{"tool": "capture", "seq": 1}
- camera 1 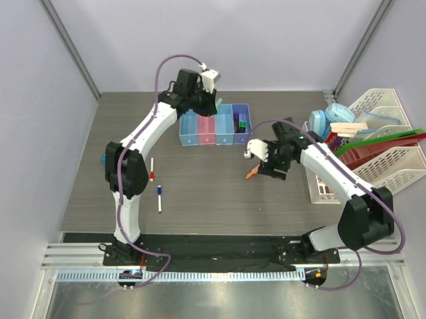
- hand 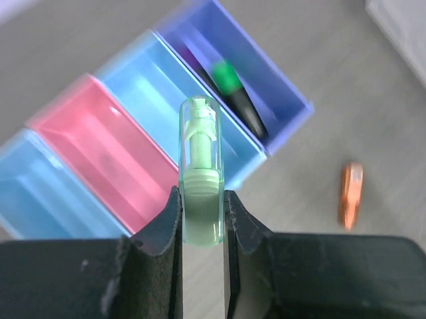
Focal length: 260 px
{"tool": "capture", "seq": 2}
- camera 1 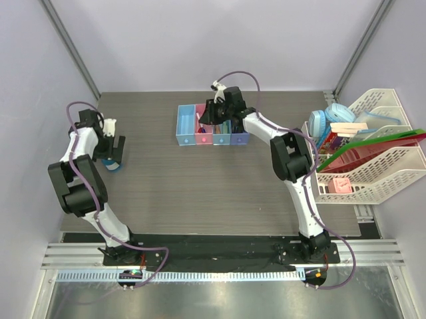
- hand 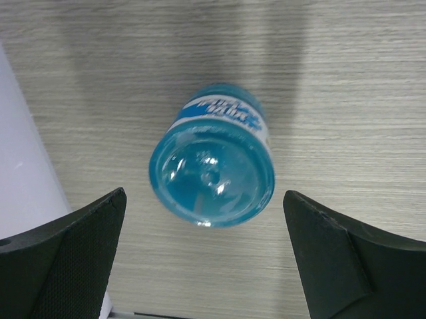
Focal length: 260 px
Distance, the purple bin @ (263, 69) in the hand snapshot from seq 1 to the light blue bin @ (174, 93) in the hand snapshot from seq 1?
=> 11 cm
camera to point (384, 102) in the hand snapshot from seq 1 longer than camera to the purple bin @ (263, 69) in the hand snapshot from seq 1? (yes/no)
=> yes
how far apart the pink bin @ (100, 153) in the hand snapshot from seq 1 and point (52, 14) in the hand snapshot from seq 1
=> 18 cm
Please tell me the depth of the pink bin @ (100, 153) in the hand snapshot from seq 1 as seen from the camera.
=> 31 cm
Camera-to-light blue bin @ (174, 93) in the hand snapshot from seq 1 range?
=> 33 cm
